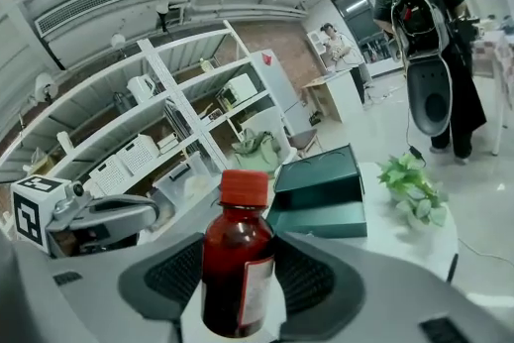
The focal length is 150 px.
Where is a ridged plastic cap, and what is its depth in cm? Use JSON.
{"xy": [246, 187], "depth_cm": 9.6}
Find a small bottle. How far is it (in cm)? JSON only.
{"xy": [235, 255], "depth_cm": 8.8}
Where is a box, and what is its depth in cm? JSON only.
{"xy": [318, 177], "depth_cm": 37.4}
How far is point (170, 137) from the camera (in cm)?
106.1
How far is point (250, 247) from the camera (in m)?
0.089
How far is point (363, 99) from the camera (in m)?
2.159
